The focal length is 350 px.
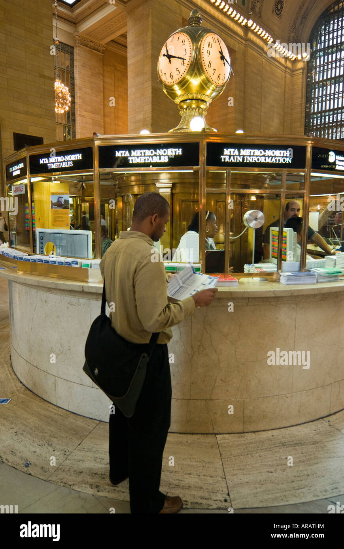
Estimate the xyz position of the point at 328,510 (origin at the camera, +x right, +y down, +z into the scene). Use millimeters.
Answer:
(1161, 1755, 2570)

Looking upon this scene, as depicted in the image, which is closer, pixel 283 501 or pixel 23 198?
pixel 283 501

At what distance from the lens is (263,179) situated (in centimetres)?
571

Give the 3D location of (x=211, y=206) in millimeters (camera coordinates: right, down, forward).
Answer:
(662, -1141, 5824)

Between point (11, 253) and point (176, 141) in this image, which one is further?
point (11, 253)

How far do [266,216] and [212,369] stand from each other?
301 cm

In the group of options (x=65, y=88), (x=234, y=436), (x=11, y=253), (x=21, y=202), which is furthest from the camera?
(x=65, y=88)

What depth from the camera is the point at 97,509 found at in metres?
2.54

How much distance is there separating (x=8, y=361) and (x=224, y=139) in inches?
175

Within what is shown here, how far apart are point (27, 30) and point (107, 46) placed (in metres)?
9.75

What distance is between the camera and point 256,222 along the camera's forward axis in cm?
416

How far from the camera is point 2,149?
41.7 ft

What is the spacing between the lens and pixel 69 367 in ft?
12.6

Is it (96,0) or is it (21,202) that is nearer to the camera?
(21,202)

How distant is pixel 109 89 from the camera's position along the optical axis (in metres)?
21.5

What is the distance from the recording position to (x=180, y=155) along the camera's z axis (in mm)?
3883

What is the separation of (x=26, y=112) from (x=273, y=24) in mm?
14366

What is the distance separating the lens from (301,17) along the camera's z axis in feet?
66.7

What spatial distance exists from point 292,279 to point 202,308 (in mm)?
1018

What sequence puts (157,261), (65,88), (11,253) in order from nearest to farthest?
(157,261), (11,253), (65,88)

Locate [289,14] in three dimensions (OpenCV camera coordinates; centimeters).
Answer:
(662, -1473, 1955)

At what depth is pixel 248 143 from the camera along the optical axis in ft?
12.7

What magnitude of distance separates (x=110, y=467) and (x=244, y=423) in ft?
4.76
